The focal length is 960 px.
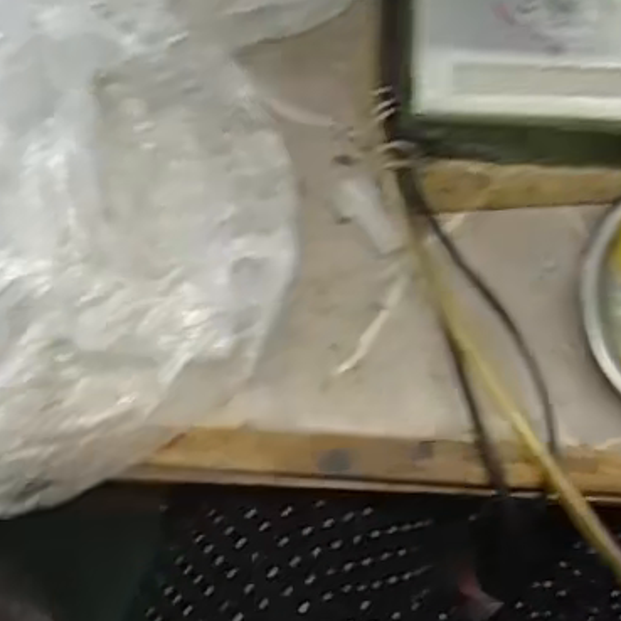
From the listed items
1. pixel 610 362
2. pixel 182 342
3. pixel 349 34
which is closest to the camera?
pixel 182 342

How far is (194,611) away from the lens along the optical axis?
0.484 m

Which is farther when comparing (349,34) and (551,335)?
(349,34)

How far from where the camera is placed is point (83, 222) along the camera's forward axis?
416mm

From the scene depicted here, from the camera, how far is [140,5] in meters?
0.416

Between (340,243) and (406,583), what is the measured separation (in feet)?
0.641

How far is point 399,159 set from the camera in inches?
17.40

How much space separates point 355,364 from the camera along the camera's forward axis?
1.423 feet

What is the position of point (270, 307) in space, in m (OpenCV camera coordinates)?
(-0.017, -0.001, 0.411)

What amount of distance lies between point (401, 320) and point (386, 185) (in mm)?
62

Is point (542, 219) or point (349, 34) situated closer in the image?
point (542, 219)

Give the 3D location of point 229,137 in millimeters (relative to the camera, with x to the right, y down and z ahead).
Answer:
(-36, -78, 435)

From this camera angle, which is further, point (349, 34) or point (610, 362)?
point (349, 34)

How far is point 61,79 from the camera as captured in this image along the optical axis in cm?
41.7

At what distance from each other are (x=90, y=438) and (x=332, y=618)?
0.576 feet

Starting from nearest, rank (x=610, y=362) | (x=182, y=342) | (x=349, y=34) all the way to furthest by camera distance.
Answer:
(x=182, y=342) → (x=610, y=362) → (x=349, y=34)

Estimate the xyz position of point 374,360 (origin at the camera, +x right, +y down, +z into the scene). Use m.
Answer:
(0.029, 0.023, 0.432)

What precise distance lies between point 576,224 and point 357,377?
12.4 cm

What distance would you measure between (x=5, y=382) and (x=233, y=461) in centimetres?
9.7

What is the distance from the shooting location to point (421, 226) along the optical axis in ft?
1.435

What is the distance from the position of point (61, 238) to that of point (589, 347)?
0.237 m

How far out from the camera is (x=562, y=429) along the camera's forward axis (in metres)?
0.430

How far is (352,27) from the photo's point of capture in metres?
0.506
